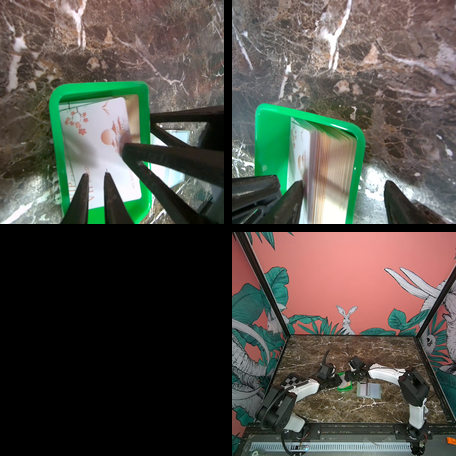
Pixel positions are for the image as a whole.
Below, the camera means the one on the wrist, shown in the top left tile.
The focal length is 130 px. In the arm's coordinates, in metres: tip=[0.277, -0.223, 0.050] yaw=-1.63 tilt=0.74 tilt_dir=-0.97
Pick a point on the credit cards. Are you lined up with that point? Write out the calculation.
Credit cards: pixel (94, 139)
Where the gripper would land, going straight down: (86, 174)
Error right in the image: about 0.005 m
Error up in the image: about 0.026 m
Image right, in the arm's axes = (cos(yaw), sin(yaw)) = (cos(-1.63), sin(-1.63)) = (-0.059, -0.998)
Image up, in the arm's axes = (-sin(yaw), cos(yaw)) = (0.998, -0.059)
Move = error right * image right + error up * image up = 0.005 * (-0.059, -0.998) + 0.026 * (0.998, -0.059) = (0.026, -0.007) m
Goal = tip + move = (0.277, -0.223) + (0.026, -0.007) = (0.303, -0.230) m
Distance to move = sqrt(0.026^2 + (-0.007)^2) = 0.027 m
Lined up (within 0.02 m)? 0.027 >= 0.02, so no
